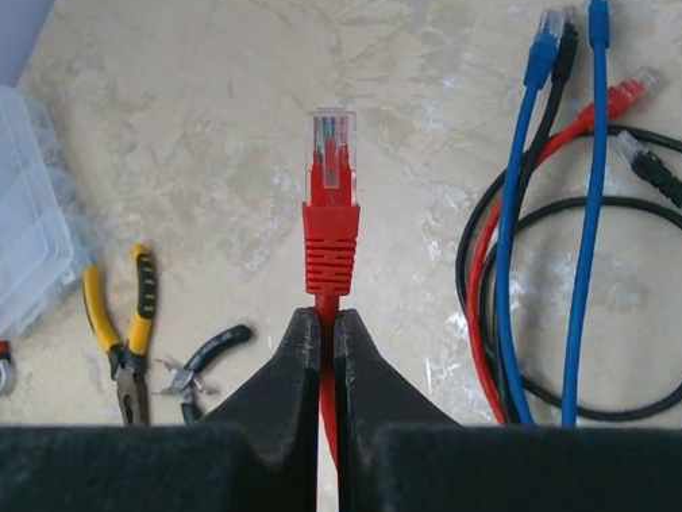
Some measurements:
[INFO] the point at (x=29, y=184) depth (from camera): 50.1 cm
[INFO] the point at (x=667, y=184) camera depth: 28.2 cm
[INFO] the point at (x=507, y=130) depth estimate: 33.5 cm
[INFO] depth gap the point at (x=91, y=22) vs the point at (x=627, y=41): 24.2 cm
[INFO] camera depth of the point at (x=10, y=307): 49.3 cm
